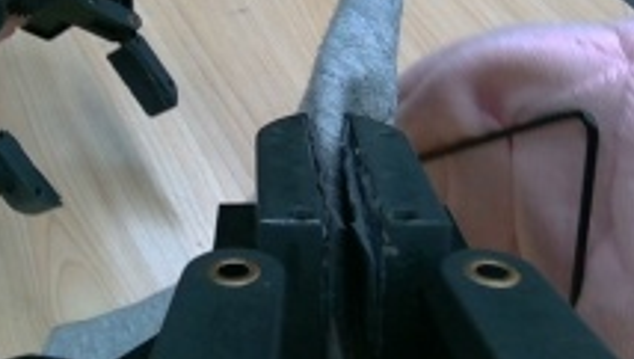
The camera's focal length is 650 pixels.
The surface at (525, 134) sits 21.4 cm from the camera.
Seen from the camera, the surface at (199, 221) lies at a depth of 35.2 cm.
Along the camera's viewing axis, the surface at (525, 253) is 23.4 cm out.
